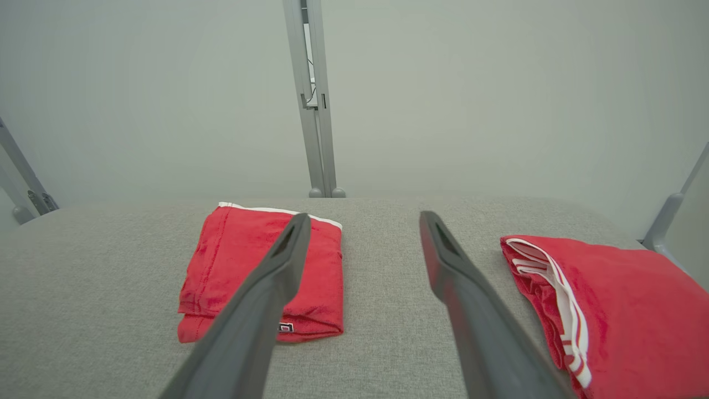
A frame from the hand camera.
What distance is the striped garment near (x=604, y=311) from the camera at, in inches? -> 8.8 in
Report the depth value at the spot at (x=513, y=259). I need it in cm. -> 30.3 cm
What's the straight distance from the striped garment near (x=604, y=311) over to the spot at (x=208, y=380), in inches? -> 11.9 in
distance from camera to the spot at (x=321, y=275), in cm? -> 26.9 cm
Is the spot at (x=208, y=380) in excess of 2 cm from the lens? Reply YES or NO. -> YES
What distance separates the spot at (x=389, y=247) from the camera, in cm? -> 35.5 cm
